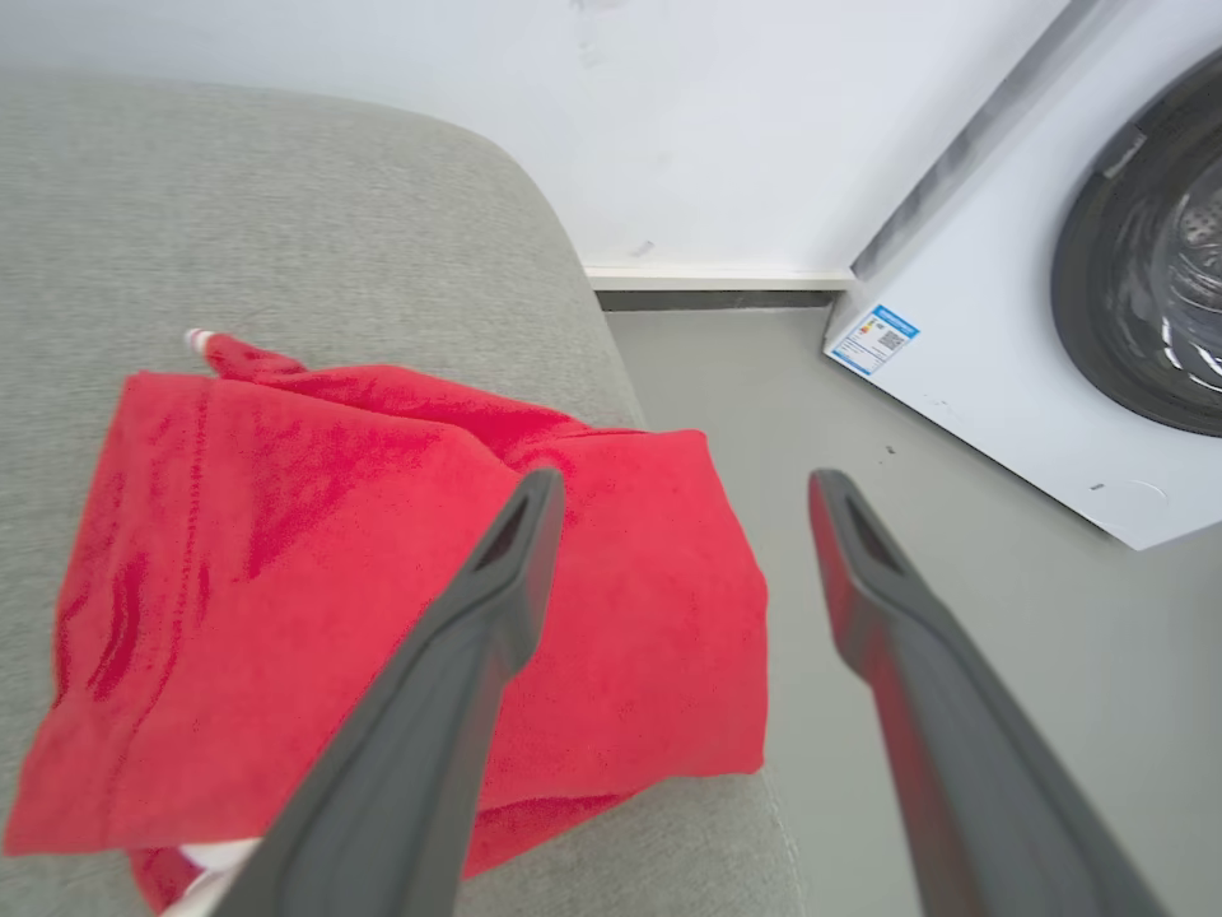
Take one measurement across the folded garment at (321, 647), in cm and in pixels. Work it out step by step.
True size: about 21.2 cm
Opposite edges: (60, 592), (763, 742)
Size in the image = sqrt((763 - 60)^2 + (742 - 592)^2) = 719 px
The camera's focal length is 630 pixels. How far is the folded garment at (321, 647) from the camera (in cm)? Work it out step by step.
Depth = focal length * true size / size in the image = 630 * 21.2 / 719 = 18.6 cm
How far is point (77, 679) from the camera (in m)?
0.15
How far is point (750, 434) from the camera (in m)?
0.80
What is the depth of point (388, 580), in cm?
18.1
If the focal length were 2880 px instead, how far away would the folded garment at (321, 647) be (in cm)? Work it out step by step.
Depth = focal length * true size / size in the image = 2880 * 21.2 / 719 = 84.9 cm
